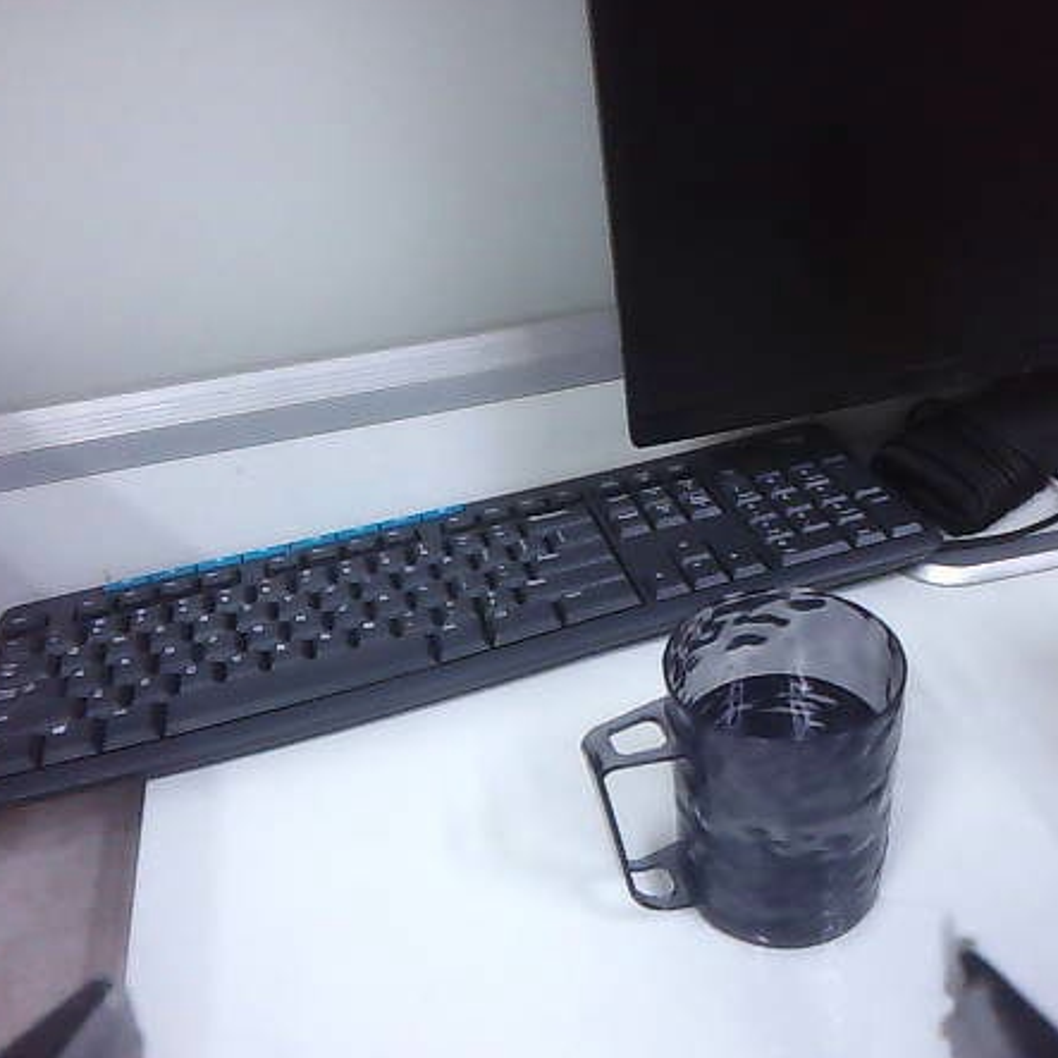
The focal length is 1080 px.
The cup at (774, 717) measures 10 cm across.
